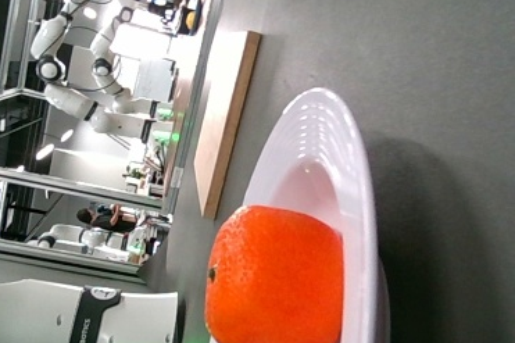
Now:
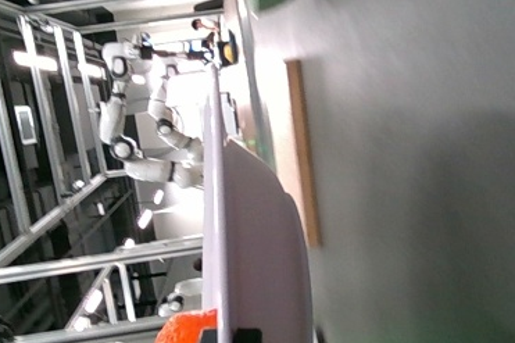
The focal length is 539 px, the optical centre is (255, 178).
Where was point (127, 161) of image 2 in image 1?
[49, 83]
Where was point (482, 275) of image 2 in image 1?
hidden
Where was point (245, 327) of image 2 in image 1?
moved
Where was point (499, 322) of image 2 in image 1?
hidden
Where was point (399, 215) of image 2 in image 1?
hidden
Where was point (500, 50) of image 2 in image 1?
[466, 46]
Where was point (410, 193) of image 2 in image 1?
hidden
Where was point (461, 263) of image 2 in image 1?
hidden
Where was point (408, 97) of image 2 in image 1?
[359, 83]
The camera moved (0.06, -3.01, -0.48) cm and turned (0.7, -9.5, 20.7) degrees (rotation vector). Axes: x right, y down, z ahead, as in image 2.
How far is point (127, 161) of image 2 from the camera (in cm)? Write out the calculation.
In image 1: (49, 83)
Lens distortion: small
With the camera's turn undone = (49, 83) rotated by (-0.7, 9.5, -20.7) degrees = (127, 154)
Disparity in y = 154 - 161 = -7 px, too small to triangulate
Estimated depth ≈ 248.5 cm
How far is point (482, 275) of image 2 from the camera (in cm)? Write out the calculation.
In image 1: hidden, so can't triangulate
Estimated depth ≈ 22.1 cm
